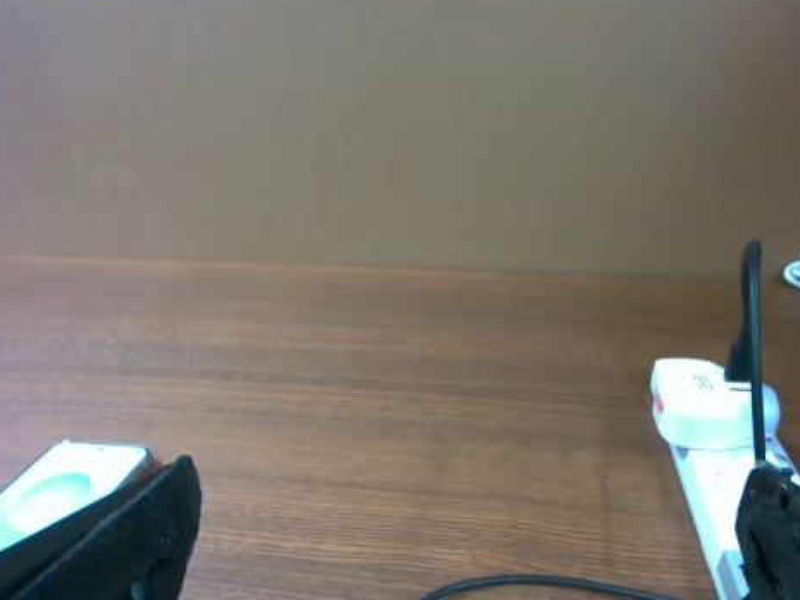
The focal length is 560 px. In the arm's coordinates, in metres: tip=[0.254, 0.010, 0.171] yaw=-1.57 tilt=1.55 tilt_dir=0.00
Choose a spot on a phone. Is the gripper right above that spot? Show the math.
Phone: pixel (83, 469)
Where the gripper would land: below the image
Error right in the image ≈ -0.237 m
Error up in the image ≈ 0.188 m
Image right, in the arm's axes = (cos(yaw), sin(yaw)) = (cos(-1.57), sin(-1.57)) = (0.001, -1.000)
Image up, in the arm's axes = (-sin(yaw), cos(yaw)) = (1.000, 0.001)
Move = error right × image right + error up × image up = -0.237 × (0.001, -1.000) + 0.188 × (1.000, 0.001) = (0.188, 0.237) m
Goal = tip + move = (0.254, 0.010) + (0.188, 0.237) = (0.442, 0.247) m
Length of the move = √(0.188² + 0.237²) = 0.303 m
Lined up (within 0.02 m)? 0.303 ≥ 0.02, so no
